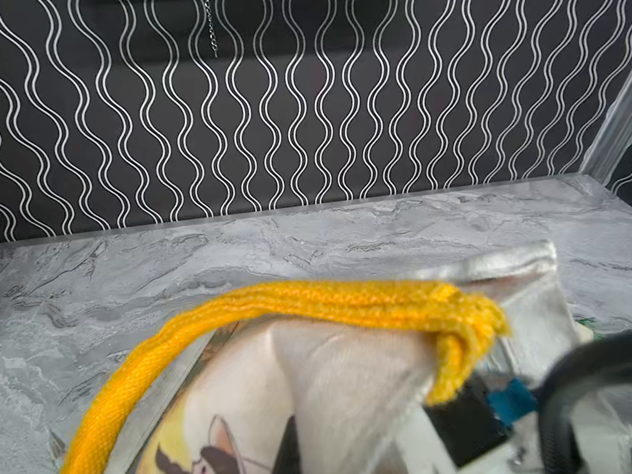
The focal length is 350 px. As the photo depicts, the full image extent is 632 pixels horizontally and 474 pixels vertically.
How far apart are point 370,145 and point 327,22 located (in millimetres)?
181

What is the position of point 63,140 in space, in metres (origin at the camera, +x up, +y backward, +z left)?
(0.122, -0.470, 0.343)

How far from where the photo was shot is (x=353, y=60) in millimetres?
483

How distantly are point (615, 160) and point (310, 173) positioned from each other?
58.0 centimetres

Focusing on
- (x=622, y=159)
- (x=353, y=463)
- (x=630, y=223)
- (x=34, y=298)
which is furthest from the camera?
(x=622, y=159)

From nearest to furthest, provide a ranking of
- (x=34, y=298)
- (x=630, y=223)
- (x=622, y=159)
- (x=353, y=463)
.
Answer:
(x=353, y=463) → (x=34, y=298) → (x=630, y=223) → (x=622, y=159)

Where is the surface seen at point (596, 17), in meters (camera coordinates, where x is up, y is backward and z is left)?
(0.305, -0.512, -0.417)

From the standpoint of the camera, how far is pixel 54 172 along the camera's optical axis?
1.618 ft

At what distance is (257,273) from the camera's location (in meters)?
0.47

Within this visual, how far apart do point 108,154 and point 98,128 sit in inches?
1.43

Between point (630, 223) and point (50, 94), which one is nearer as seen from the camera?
point (50, 94)

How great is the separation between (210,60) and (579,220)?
59.9 centimetres

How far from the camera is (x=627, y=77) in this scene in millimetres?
580

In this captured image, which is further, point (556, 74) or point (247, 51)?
point (556, 74)

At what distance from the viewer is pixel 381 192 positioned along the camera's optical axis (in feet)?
2.04

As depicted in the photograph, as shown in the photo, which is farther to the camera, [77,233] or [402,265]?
[77,233]

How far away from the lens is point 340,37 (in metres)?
0.46

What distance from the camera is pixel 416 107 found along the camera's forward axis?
0.54 meters

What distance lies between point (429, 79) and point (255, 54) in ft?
0.85

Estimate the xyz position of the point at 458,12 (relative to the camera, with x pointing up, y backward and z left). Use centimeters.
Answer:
(28.7, -47.3, -19.6)

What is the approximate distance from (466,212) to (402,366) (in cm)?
54.1

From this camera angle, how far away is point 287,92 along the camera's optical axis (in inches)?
19.37

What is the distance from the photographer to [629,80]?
584mm
